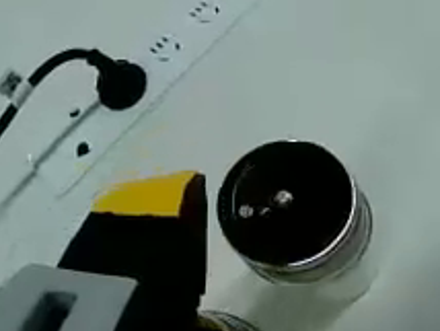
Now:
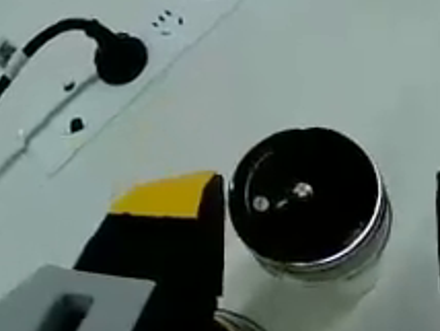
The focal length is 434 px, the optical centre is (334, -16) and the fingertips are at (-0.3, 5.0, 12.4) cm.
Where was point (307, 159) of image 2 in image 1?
[286, 169]
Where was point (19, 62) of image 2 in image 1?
[25, 92]
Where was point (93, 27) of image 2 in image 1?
[94, 56]
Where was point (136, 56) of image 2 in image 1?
[136, 82]
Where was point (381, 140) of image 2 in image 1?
[369, 151]
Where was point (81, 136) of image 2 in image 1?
[87, 160]
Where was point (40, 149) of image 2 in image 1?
[48, 172]
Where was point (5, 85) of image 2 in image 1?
[12, 113]
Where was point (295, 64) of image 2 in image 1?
[286, 82]
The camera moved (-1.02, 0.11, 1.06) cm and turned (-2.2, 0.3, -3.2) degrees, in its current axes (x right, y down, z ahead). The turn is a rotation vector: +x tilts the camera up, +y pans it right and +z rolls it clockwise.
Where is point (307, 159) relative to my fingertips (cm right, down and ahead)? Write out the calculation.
In image 1: (286, 169)
Lens distortion: too large to triangulate
Estimated depth ≈ 11.3 cm
Right of the camera ≈ -0.7 cm
Down from the camera ≈ 4.8 cm
Offset = (right, down, depth) − fingertips = (-0.7, 4.8, 11.3) − (-0.3, 5.0, 12.4) = (-0.4, -0.2, -1.1) cm
If I closed now, would that point be between the fingertips? yes
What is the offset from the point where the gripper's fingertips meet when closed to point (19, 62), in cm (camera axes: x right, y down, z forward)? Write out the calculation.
In image 1: (25, 92)
Lens distortion: too large to triangulate
Estimated depth ≈ 18.7 cm
Right of the camera ≈ -17.1 cm
Down from the camera ≈ 4.2 cm
Offset = (right, down, depth) − fingertips = (-17.1, 4.2, 18.7) − (-0.3, 5.0, 12.4) = (-16.8, -0.8, 6.3) cm
If I closed now, would that point be between the fingertips? no
